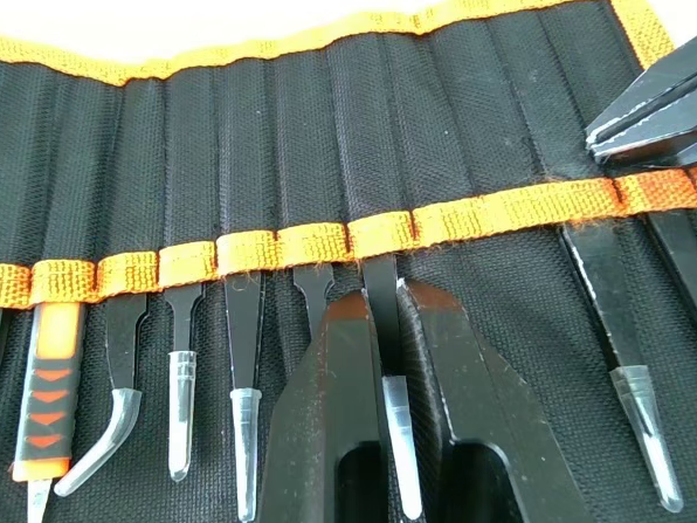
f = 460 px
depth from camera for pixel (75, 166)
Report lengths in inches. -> 4.7 in
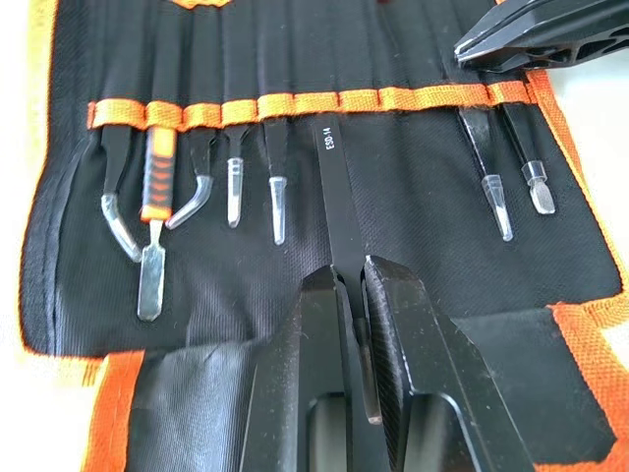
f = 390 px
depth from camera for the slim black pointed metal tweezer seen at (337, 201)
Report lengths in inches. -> 4.4 in
